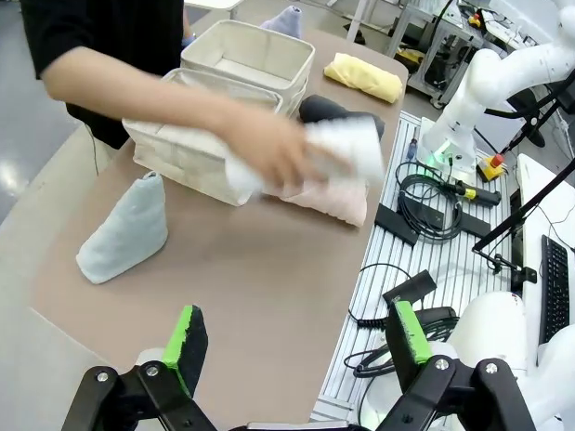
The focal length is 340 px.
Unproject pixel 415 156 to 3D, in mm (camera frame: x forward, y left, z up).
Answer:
(1041, -421, 195)

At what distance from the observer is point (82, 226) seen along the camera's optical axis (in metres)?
0.598

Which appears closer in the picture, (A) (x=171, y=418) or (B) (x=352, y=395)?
(A) (x=171, y=418)

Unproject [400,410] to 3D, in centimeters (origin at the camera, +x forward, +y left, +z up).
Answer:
(7.7, -3.1, -5.2)

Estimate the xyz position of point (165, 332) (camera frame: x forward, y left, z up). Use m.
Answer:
(0.535, 0.212, -0.202)

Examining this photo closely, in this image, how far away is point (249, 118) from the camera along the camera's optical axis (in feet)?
1.427

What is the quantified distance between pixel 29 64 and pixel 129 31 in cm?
258.1

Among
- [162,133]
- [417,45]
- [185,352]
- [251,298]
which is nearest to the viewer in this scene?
[185,352]

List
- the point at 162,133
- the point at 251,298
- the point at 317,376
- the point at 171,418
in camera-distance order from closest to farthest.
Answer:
the point at 171,418
the point at 317,376
the point at 251,298
the point at 162,133

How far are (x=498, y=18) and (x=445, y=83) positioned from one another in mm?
713

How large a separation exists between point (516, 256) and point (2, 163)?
2.734 meters

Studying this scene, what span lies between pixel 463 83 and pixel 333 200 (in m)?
0.608

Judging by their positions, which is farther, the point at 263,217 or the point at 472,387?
the point at 263,217

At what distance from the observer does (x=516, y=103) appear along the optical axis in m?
1.973

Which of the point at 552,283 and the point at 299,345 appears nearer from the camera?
the point at 299,345

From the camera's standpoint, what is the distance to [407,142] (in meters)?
1.066

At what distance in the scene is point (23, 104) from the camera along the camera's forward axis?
6.110ft

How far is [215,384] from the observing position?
50.6 centimetres

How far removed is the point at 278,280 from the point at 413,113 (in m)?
2.184

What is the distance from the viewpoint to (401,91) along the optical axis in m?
0.979

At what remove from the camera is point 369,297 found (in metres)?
0.789

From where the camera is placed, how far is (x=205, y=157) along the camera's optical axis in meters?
0.578

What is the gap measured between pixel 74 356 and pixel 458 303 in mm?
1493
